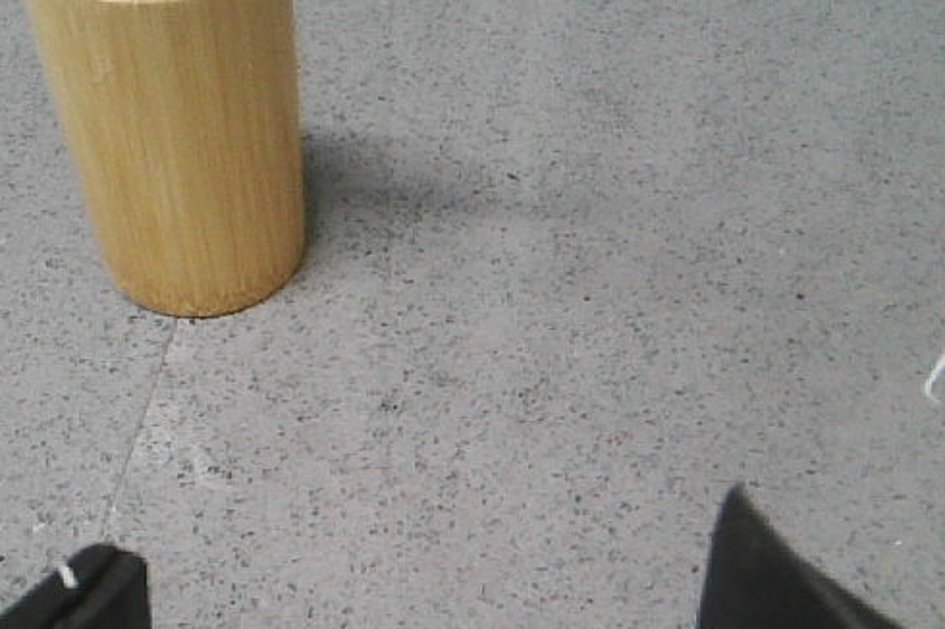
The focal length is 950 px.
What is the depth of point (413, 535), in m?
0.304
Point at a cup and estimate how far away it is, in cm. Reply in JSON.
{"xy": [166, 56], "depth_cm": 27.4}
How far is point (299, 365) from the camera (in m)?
0.346
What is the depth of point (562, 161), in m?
0.423
